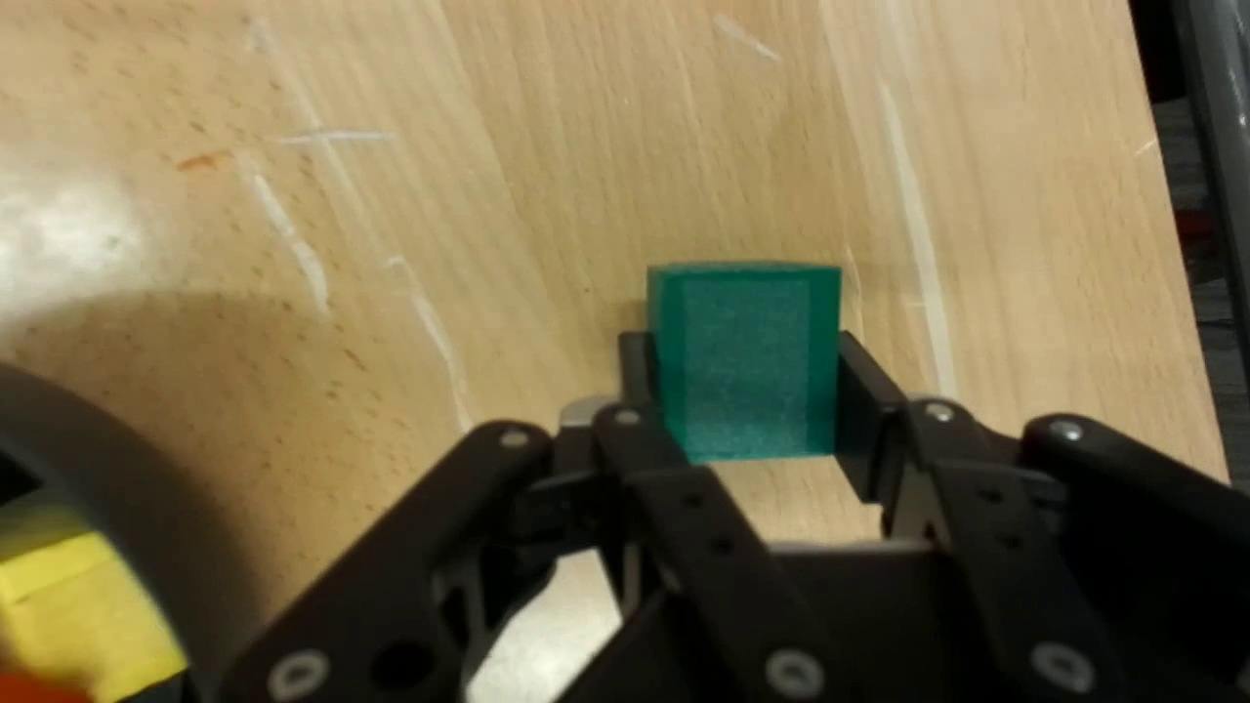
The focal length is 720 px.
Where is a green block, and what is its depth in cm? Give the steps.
Position in the image: (744, 315)
Edges: (744, 263), (744, 458)
Apparent span = 458 - 263 = 195 px
Physical span: about 4.1 cm
Depth = focal length * physical span / apparent span = 720 * 4.1 / 195 = 15.1 cm
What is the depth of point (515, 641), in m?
0.198
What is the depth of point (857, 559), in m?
0.093
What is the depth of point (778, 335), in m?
0.149
